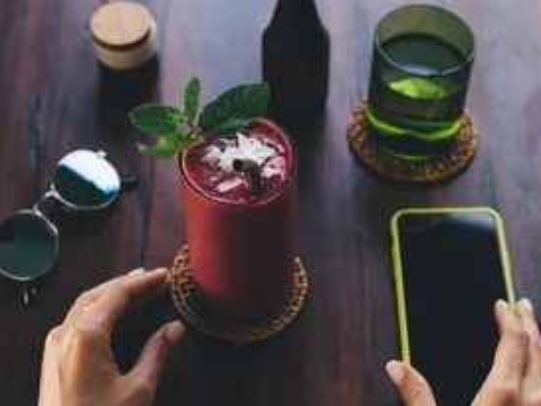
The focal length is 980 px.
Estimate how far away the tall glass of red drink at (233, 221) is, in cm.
88.9
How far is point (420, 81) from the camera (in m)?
1.104
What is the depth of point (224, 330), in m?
1.018
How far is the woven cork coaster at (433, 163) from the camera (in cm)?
113.8
